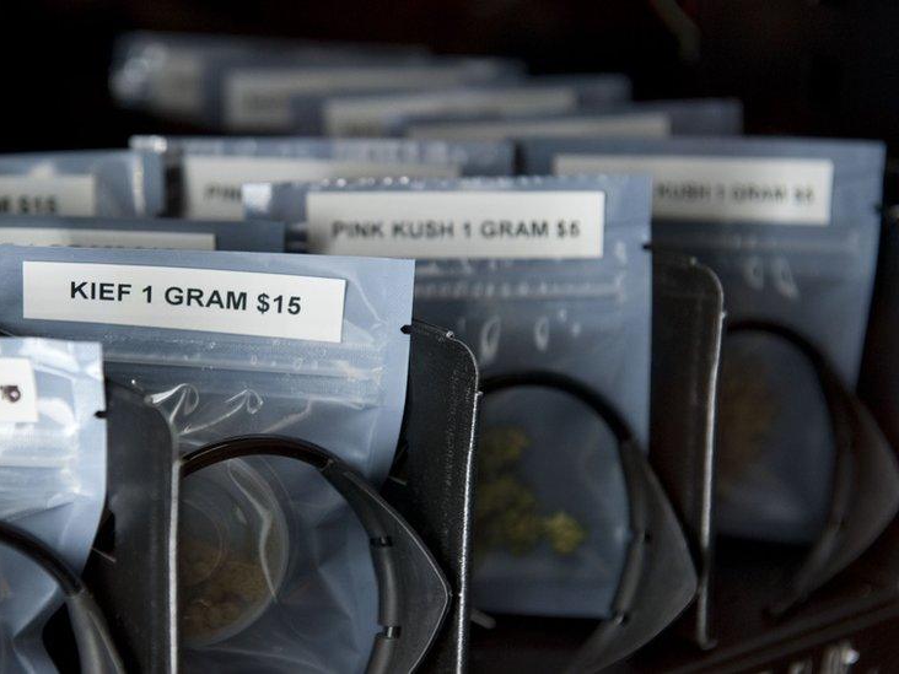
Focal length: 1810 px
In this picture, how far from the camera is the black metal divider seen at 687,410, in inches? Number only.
14.9

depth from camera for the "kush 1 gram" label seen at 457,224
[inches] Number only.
14.7

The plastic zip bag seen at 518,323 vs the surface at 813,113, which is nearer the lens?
plastic zip bag seen at 518,323

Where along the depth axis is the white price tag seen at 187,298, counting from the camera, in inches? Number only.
13.1

